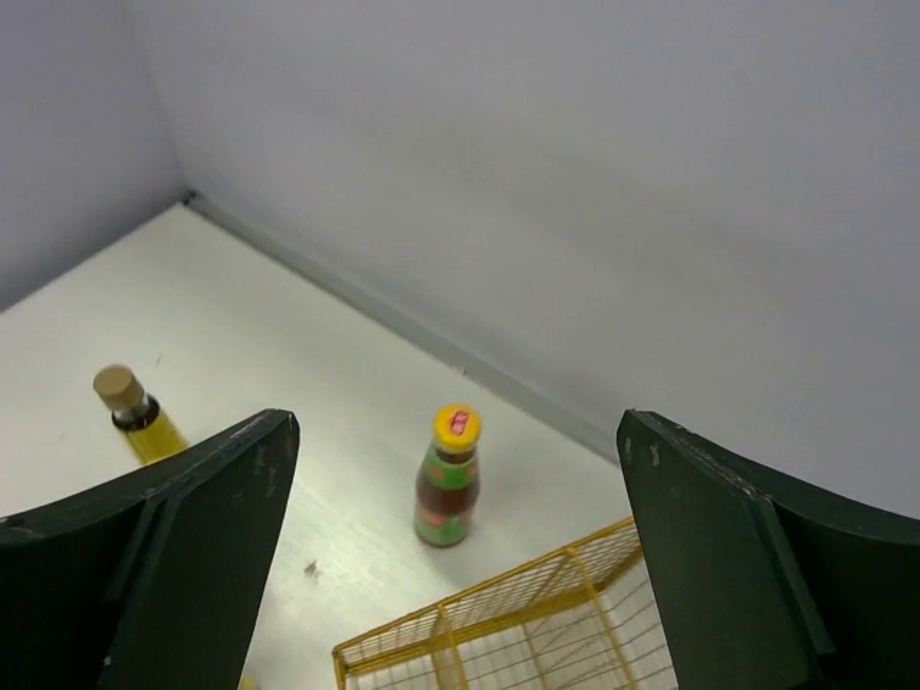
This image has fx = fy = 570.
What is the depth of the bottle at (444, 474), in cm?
42.8
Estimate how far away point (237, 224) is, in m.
0.77
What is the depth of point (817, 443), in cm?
46.8
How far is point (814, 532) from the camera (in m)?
0.07
